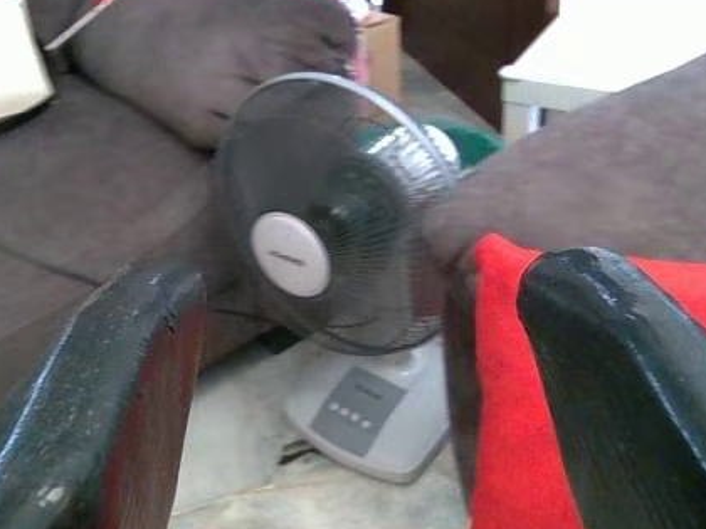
1. depth check: the surface at 325,172 vs the surface at 384,528, which is farther
A: the surface at 384,528 B: the surface at 325,172
A
2. How far away from the viewer does the surface at 187,382 sit?
A: 0.140 m B: 0.094 m
B
3. Depth to the surface at 110,86, please.
A: 0.504 m B: 1.793 m C: 3.381 m D: 0.951 m
D
4. Please report the distance between the lens and the surface at 574,83.
A: 1.046 m B: 1.847 m
A
5. How far does the camera sit from the surface at 7,14?
A: 0.899 m B: 1.614 m
A
